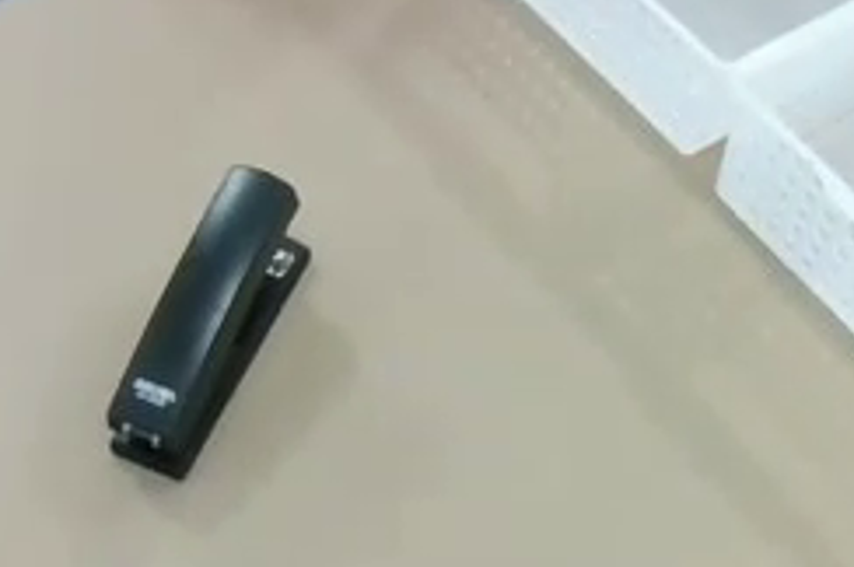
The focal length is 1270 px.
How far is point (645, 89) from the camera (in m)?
0.591
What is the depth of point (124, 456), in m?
0.479
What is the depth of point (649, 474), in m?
0.511
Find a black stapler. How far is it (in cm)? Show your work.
Pixel: (225, 292)
Opposite edges: (133, 460), (286, 184)
Apparent span = sqrt((286 - 133)**2 + (460 - 184)**2) = 316 px
Physical span ~ 12.1 cm
Distance from the camera = focal length * physical span / apparent span = 1270 * 12.1 / 316 = 48.6 cm
